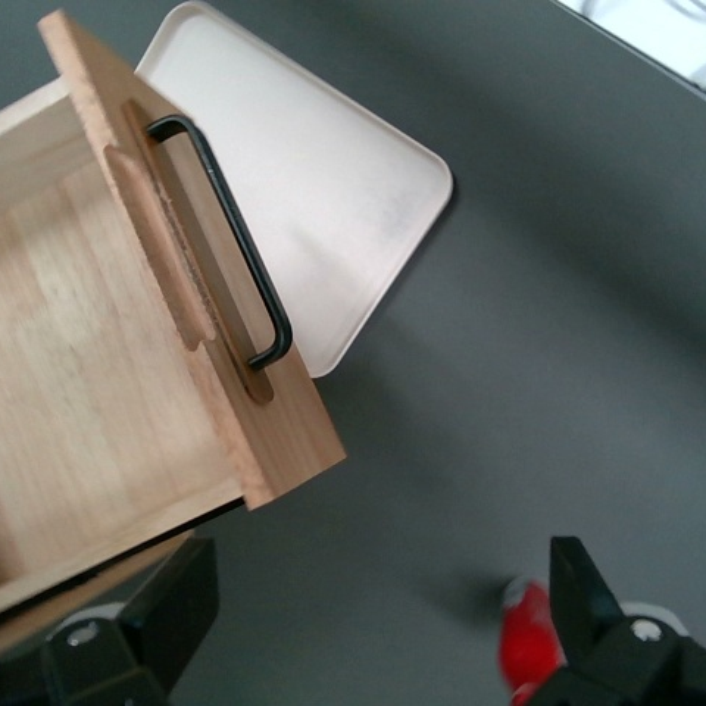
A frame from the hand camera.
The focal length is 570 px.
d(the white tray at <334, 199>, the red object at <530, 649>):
461 mm
